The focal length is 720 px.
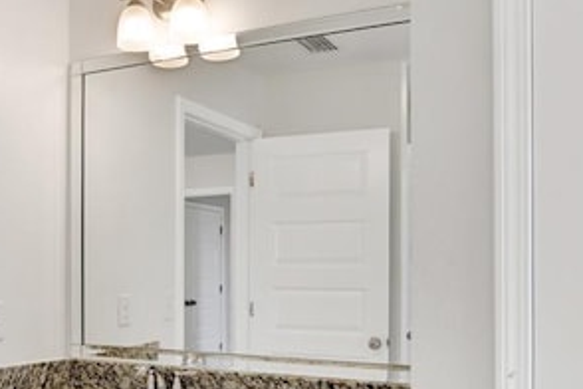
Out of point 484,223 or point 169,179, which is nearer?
point 484,223

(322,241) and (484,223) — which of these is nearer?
(484,223)

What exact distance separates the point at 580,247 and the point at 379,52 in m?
1.06

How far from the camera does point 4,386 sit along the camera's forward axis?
87.5 inches

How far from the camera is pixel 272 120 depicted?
2.29m

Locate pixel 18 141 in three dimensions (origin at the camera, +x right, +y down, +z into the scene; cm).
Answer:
(-91, -17, 240)

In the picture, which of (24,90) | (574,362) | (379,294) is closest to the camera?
(574,362)

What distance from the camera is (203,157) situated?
2.38 m

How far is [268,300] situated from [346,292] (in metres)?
0.26

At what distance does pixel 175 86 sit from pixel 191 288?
26.9 inches

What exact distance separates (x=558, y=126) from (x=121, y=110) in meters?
1.63

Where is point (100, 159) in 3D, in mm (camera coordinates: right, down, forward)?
(-680, -120, 2557)

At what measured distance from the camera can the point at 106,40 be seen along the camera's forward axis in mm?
2590

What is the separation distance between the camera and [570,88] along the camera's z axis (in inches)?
51.1

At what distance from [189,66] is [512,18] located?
1.33 m

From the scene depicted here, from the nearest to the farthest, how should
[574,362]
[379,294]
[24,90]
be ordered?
[574,362], [379,294], [24,90]

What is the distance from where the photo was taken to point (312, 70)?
2.25 metres

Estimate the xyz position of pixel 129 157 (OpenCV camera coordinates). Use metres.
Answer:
(-0.57, -0.12, 2.52)

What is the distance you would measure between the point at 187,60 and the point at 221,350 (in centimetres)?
96

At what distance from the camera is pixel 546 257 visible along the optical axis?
1278 mm

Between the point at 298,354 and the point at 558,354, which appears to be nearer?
the point at 558,354

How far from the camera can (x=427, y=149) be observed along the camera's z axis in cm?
139

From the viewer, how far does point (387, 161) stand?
2.12 m
